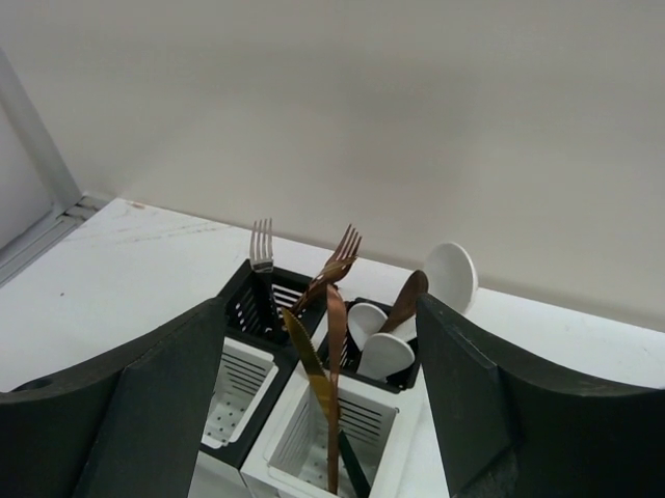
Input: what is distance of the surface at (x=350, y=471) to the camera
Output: 34.4 centimetres
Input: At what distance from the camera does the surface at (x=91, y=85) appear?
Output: 58.8 centimetres
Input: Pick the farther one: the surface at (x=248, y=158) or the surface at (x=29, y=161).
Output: the surface at (x=29, y=161)
